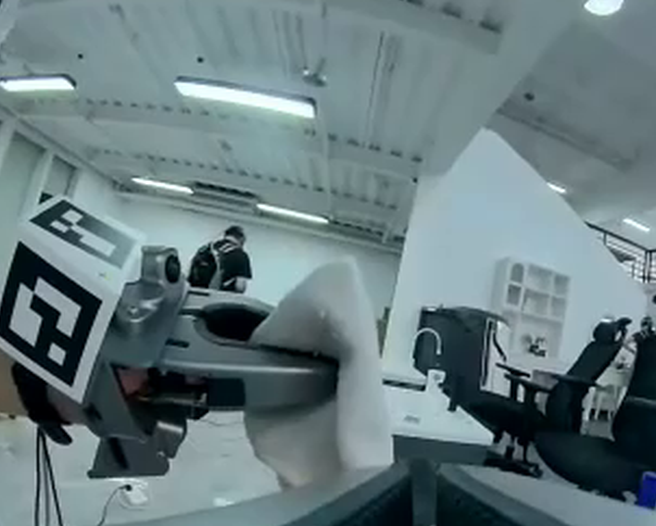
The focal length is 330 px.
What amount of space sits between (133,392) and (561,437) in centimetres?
179.6

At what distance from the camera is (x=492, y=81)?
6.786 ft

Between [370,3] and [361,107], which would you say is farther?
[361,107]

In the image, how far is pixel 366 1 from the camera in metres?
1.847

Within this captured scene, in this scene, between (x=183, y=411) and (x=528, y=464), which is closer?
(x=183, y=411)

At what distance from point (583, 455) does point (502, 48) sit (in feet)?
8.162

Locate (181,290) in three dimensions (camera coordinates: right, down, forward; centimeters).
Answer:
(-9.9, 1.7, 22.2)

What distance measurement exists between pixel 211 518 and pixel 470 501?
0.223 feet

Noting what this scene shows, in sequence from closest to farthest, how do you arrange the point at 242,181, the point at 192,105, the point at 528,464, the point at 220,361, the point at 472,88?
1. the point at 220,361
2. the point at 528,464
3. the point at 472,88
4. the point at 192,105
5. the point at 242,181

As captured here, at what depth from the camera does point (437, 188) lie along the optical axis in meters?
3.553

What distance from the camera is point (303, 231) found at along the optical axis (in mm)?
5743

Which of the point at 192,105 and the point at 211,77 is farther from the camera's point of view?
the point at 192,105

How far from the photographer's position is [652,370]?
3.491 ft

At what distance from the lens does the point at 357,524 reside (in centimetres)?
6.7

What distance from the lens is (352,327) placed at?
17.2cm

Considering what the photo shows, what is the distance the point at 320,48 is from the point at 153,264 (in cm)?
289.3

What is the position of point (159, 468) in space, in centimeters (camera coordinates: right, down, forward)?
(-11.7, 12.8, 19.0)

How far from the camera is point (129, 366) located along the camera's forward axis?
148mm

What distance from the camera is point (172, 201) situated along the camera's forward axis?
6223mm

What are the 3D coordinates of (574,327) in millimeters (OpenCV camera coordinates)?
(3558, 897, 3810)

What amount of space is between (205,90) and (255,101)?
0.469m

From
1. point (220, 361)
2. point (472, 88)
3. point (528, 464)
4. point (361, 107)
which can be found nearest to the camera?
point (220, 361)

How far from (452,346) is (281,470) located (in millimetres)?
2647
